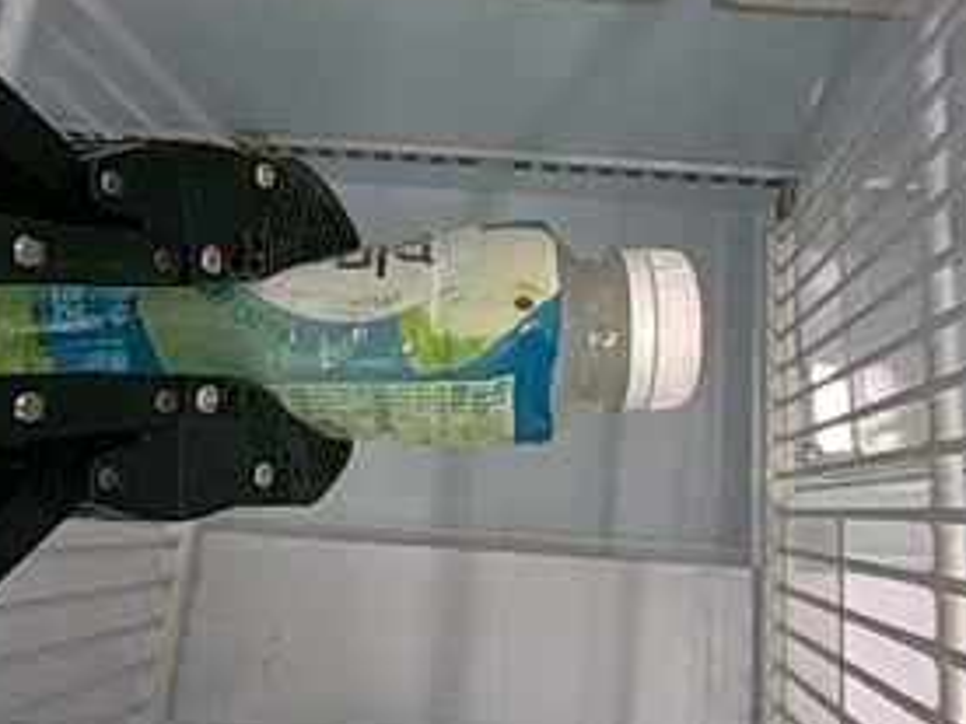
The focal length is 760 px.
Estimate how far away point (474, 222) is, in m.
0.41
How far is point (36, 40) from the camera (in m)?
0.25
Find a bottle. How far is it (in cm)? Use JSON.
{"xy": [442, 337], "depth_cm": 13.7}
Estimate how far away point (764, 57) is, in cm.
28.6
